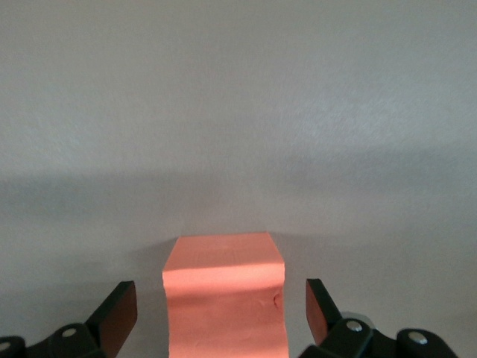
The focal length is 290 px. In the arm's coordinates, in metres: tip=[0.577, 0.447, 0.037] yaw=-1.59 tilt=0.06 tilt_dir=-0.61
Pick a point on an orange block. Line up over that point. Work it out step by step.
Orange block: pixel (223, 294)
Spot straight below the gripper: (221, 285)
Error right in the image ~ 0.002 m
Error up in the image ~ 0.004 m
Image right, in the arm's axes = (cos(yaw), sin(yaw)) = (cos(-1.59), sin(-1.59)) = (-0.019, -1.000)
Image up, in the arm's axes = (-sin(yaw), cos(yaw)) = (1.000, -0.019)
Move = error right * image right + error up * image up = 0.002 * (-0.019, -1.000) + 0.004 * (1.000, -0.019) = (0.004, -0.002) m
Goal = tip + move = (0.577, 0.447) + (0.004, -0.002) = (0.581, 0.445) m
Distance to move = sqrt(0.004**2 + (-0.002)**2) = 0.004 m
Lined up to begin with (within 0.02 m)? 0.004 < 0.02, so yes
